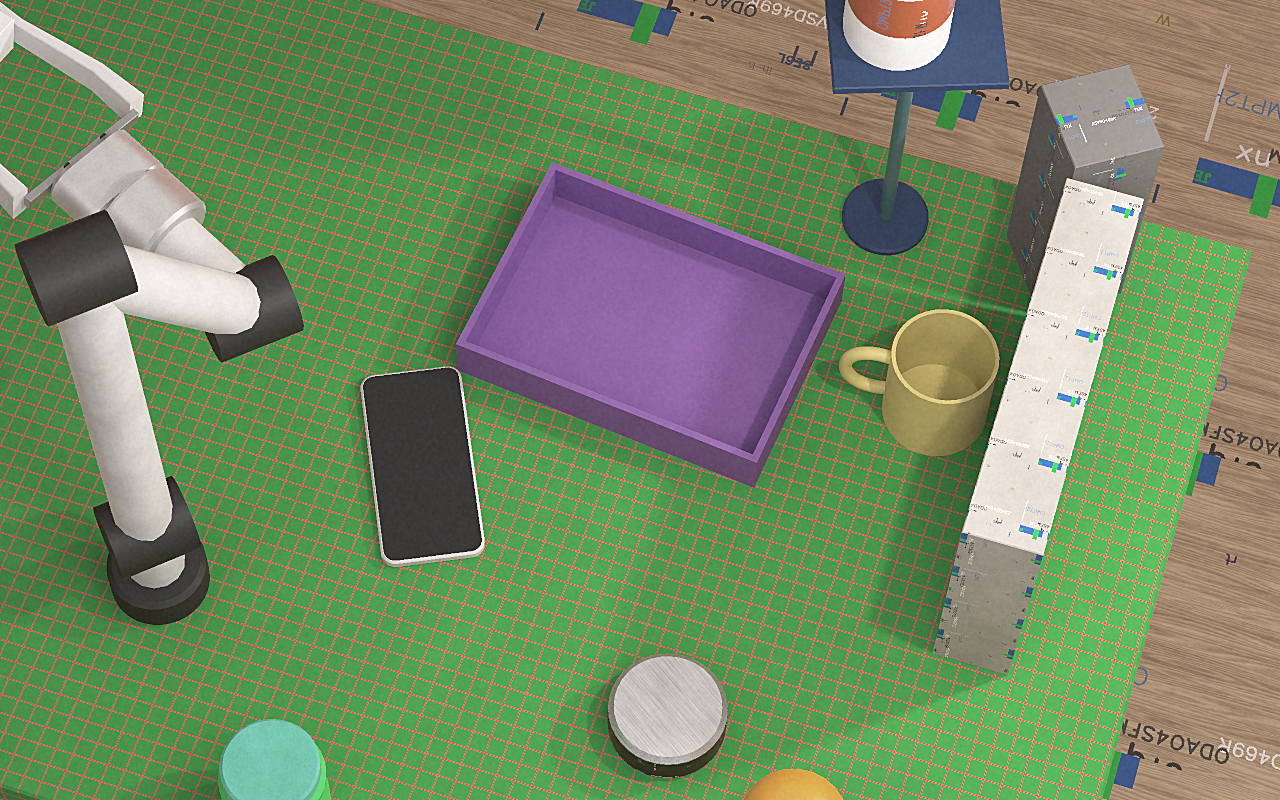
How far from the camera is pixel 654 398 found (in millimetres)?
2520

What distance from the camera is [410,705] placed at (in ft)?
7.88

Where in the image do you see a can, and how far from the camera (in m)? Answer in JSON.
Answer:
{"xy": [667, 715], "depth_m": 2.365}

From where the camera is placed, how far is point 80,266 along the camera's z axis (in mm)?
2048

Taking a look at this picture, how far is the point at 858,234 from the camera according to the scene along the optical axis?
2.58 meters

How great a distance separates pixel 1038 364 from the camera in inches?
90.97

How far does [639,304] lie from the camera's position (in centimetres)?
255.8

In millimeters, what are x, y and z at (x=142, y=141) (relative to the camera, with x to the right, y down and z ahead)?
(-390, -203, 2621)

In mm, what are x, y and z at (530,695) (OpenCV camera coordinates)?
(-79, 213, 2408)

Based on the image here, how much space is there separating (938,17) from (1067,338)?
0.24 meters

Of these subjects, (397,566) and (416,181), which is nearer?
(397,566)

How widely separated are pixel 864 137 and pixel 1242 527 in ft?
2.02

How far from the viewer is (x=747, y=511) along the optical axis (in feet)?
8.14

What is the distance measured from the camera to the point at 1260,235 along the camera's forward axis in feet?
12.16

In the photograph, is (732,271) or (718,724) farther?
(732,271)

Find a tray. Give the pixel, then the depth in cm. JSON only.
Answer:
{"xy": [651, 323], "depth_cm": 255.0}

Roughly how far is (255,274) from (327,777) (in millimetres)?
353

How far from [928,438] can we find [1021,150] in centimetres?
132.6
